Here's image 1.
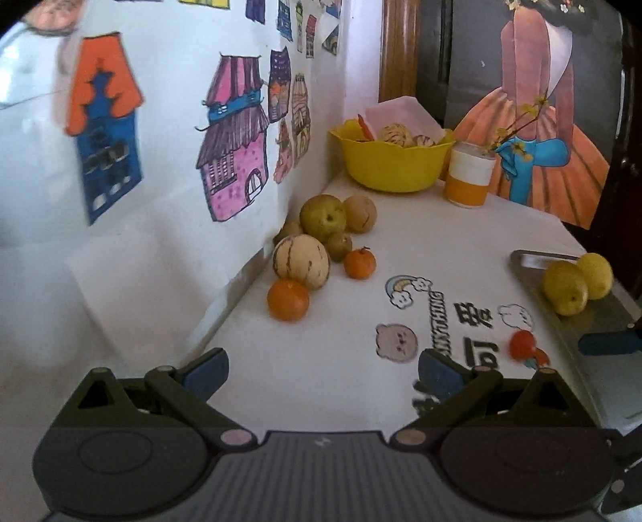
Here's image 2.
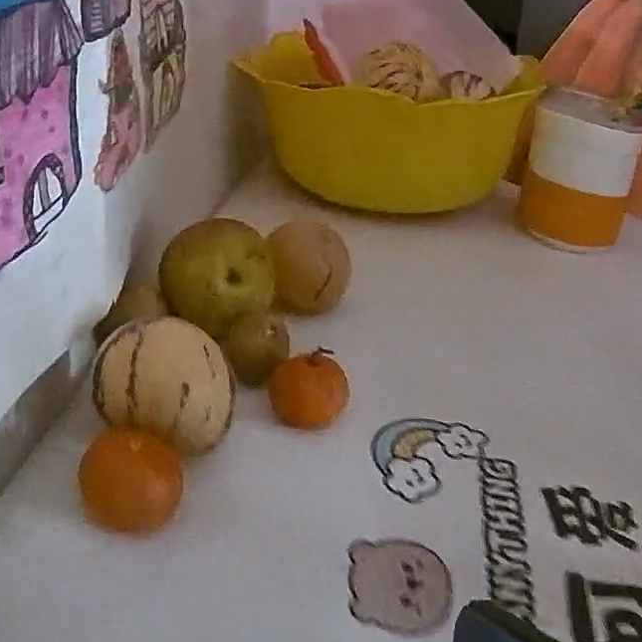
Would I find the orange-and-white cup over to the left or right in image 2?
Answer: right
